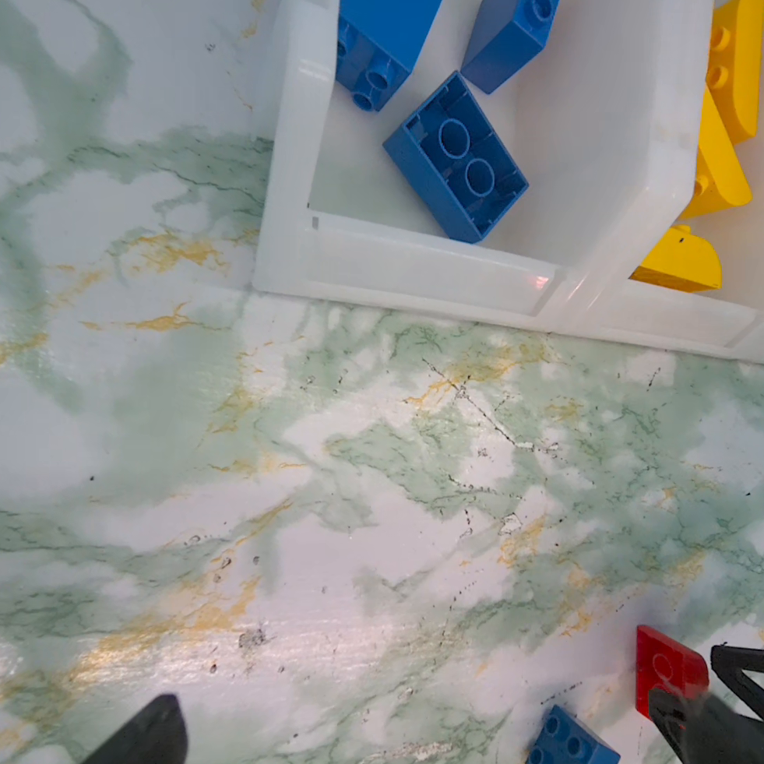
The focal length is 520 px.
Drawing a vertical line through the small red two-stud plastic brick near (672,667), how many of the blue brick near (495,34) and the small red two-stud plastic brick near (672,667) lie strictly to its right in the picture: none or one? none
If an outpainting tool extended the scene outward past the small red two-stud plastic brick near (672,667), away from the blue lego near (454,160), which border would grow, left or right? right
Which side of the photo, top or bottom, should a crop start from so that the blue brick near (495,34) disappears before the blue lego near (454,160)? top
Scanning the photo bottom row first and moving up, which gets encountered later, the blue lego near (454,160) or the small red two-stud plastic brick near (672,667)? the blue lego
